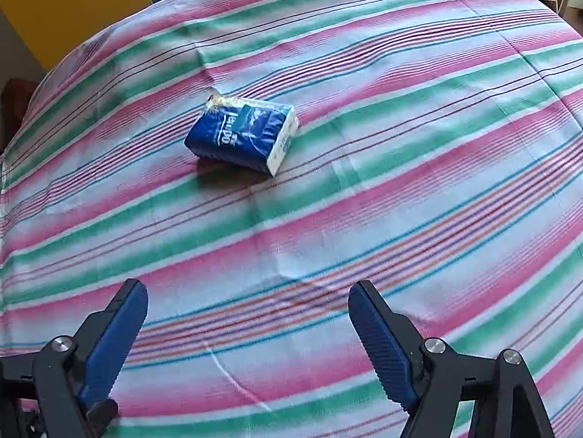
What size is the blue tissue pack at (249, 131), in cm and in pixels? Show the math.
True size ~ 7.4 cm
Edges: (198, 118), (289, 142)
Apparent size = sqrt((289 - 198)**2 + (142 - 118)**2) = 94 px
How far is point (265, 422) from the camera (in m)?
0.15
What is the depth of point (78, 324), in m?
0.21
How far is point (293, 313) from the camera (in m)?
0.18
